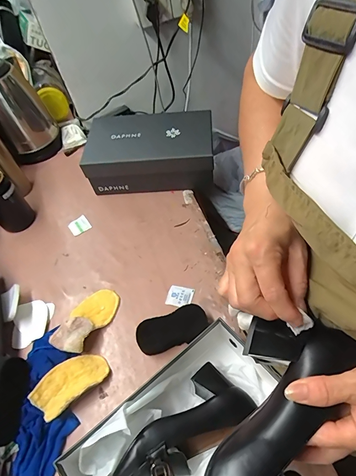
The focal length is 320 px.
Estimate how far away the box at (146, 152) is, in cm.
79.3
